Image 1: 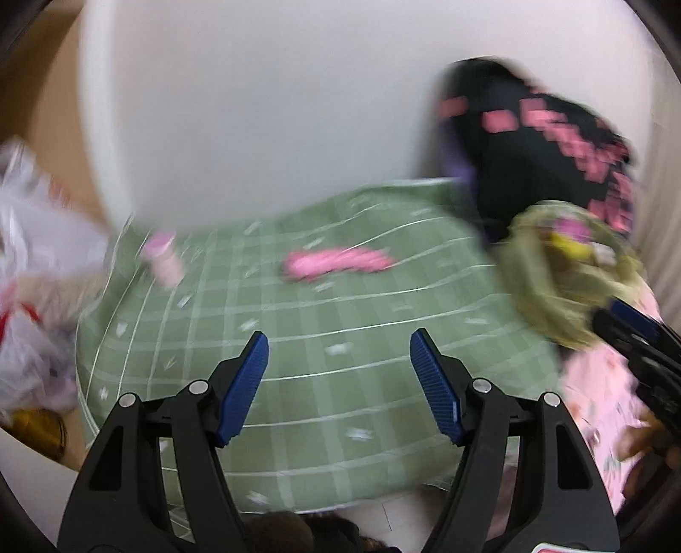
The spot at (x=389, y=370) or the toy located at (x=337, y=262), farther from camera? toy located at (x=337, y=262)
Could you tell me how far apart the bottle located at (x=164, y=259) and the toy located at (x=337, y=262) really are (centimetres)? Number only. 25.1
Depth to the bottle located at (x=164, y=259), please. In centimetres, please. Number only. 31.5
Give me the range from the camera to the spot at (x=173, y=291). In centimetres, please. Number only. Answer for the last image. 32.2
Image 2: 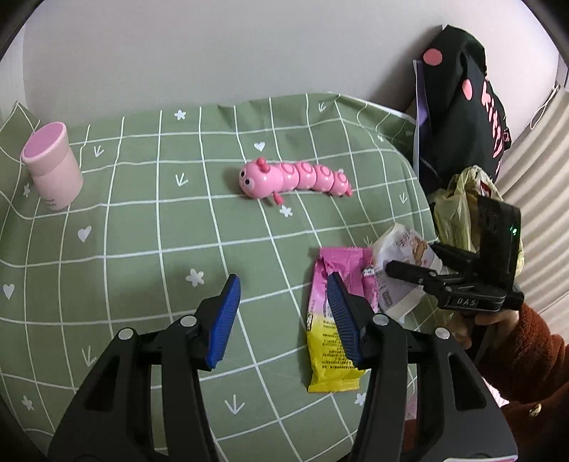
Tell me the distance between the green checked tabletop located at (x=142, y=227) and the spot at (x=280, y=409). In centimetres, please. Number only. 17.8
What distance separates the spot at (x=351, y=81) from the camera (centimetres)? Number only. 26.5
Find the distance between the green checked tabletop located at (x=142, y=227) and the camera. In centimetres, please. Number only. 15.3
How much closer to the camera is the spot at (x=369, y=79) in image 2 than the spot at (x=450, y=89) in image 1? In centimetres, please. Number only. 4.1
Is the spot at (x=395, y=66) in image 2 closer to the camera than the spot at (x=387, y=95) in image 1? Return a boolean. True
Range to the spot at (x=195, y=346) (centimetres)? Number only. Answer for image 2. 6.7
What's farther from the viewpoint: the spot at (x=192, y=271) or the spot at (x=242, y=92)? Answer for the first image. spot at (x=192, y=271)
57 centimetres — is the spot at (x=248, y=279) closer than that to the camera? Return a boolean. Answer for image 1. True
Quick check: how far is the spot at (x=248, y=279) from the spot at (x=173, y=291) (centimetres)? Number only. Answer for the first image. 11.5
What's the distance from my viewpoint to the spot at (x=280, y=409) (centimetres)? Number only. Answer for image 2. 12.0
